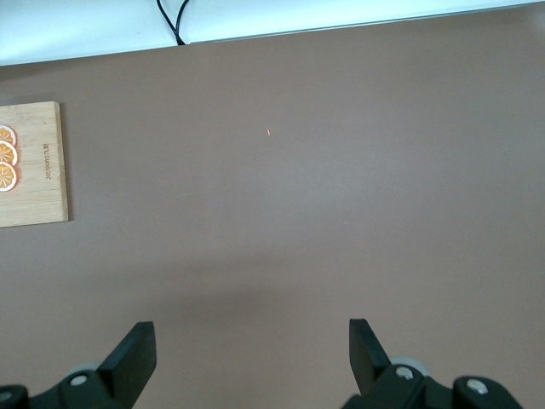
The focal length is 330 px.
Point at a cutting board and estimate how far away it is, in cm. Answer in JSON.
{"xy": [32, 181], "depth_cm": 64.3}
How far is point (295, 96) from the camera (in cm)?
64.8
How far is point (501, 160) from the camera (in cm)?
63.4
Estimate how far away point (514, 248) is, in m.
0.631
